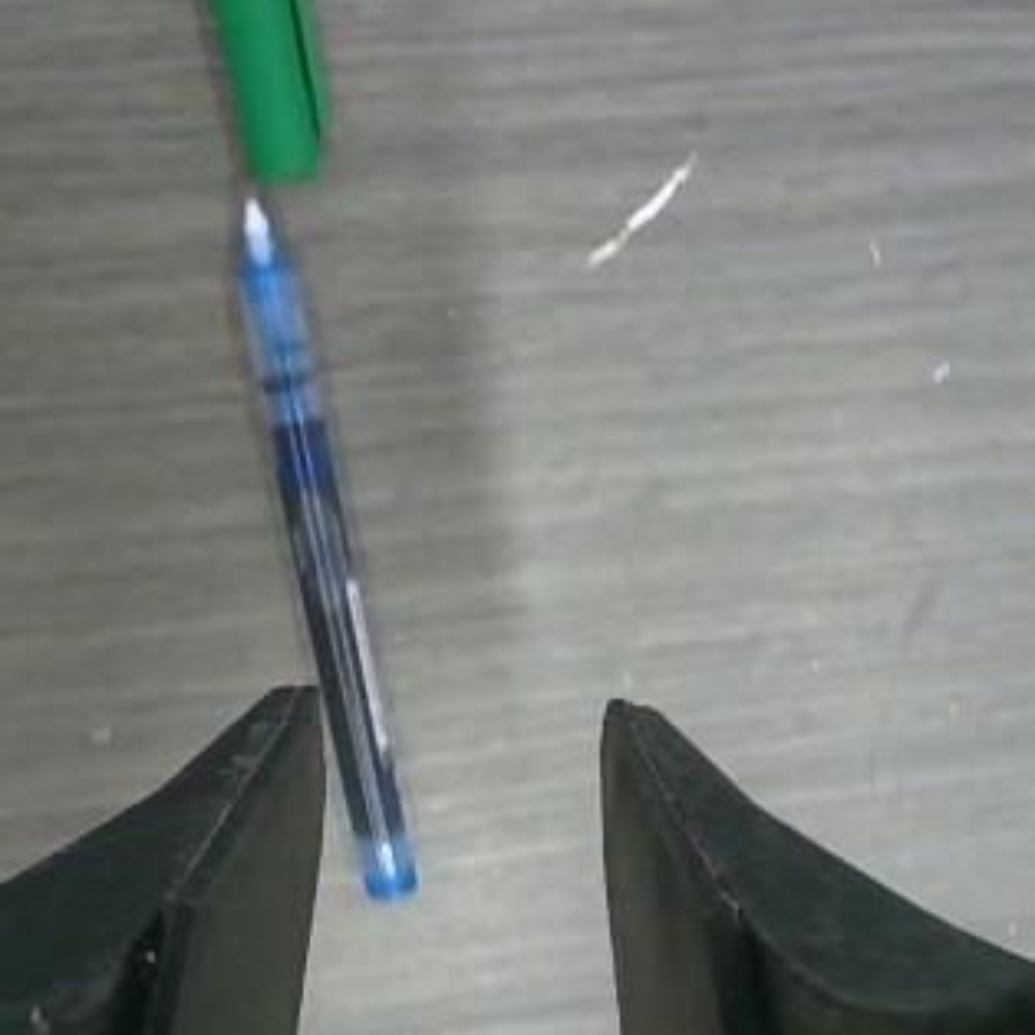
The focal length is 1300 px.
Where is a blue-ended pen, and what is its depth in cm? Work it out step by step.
Location: (281, 337)
Edge pixels: (251, 198), (392, 896)
Span in pixels = √((392 - 251)² + (896 - 198)²) = 712 px
Real span ≈ 11.9 cm
Distance = focal length · real span / span in pixels = 1300 · 11.9 / 712 = 21.7 cm
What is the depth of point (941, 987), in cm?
6.8
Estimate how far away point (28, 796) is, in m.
0.222
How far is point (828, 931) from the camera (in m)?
0.080
